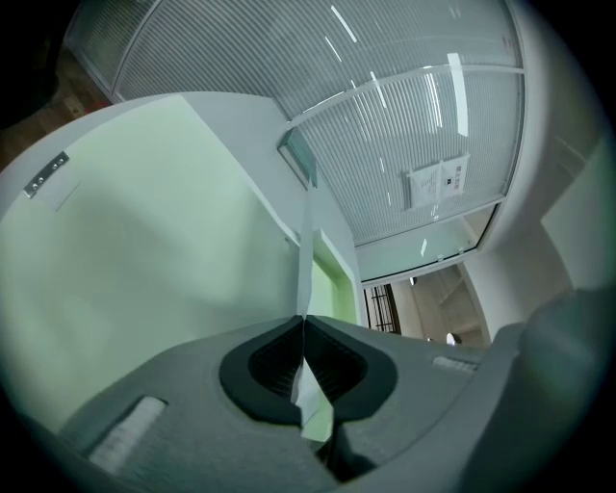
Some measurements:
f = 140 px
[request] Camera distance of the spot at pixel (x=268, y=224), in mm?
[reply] 229 mm or so.
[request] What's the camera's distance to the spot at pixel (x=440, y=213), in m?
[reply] About 0.95 m from the camera.
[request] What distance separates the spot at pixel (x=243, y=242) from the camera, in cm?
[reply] I'd estimate 17 cm.
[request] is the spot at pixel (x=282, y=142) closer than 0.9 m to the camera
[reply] yes
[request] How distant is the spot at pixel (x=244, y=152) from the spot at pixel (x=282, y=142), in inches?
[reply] It comes to 8 in.
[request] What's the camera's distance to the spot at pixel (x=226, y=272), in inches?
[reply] About 5 in.
